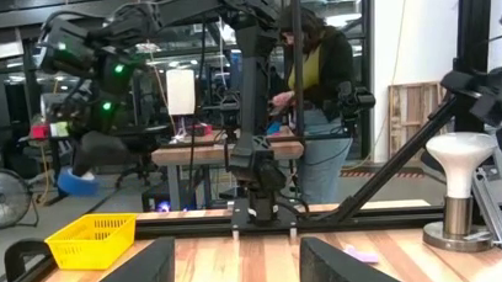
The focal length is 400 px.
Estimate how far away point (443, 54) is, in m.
4.31
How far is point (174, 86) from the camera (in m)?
2.27
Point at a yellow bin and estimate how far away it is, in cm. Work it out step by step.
Location: (81, 253)
Endpoints: (47, 243), (133, 240)
Size in the image = √((133 − 47)² + (243 − 240)²) = 86 px
Actual size ≈ 15.2 cm
Distance from the camera = focal length × actual size / size in the image = 400 × 15.2 / 86 = 70.7 cm
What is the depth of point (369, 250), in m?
0.65
